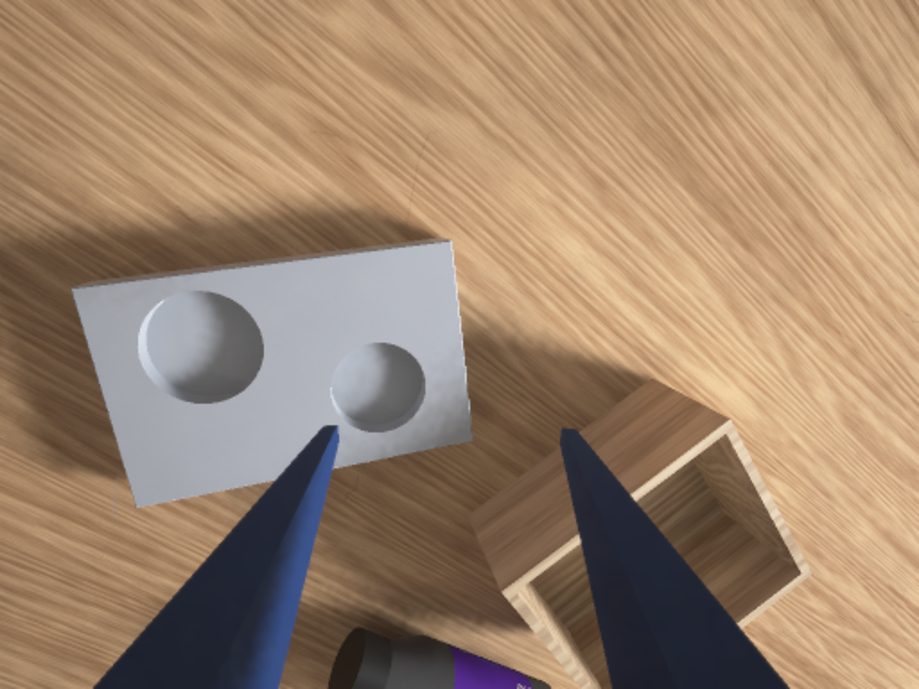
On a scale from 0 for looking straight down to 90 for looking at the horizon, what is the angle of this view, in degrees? 19
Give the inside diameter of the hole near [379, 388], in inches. 1.4
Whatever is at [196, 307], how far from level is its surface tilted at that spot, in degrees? 0
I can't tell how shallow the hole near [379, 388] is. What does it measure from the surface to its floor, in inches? 0.3
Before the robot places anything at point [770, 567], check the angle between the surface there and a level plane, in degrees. 90
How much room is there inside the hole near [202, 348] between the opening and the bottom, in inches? 0.3
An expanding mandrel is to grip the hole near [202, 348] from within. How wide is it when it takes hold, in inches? 1.6
